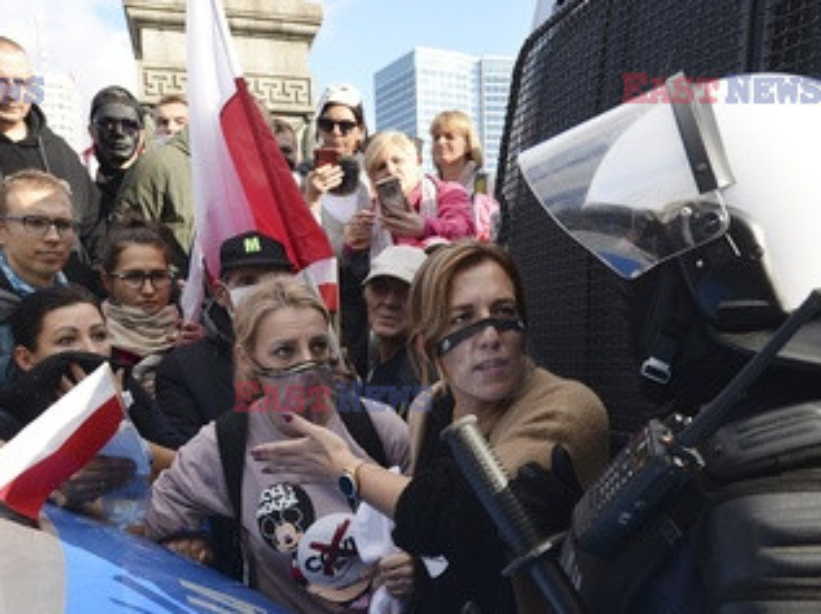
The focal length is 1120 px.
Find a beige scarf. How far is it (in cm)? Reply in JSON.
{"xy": [141, 330], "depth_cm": 294.5}
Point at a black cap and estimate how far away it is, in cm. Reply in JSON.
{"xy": [255, 252], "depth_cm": 281.5}
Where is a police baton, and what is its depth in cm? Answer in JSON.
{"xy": [537, 563], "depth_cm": 144.5}
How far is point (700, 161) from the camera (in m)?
1.40
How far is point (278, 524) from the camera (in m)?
1.97
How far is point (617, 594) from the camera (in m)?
1.38
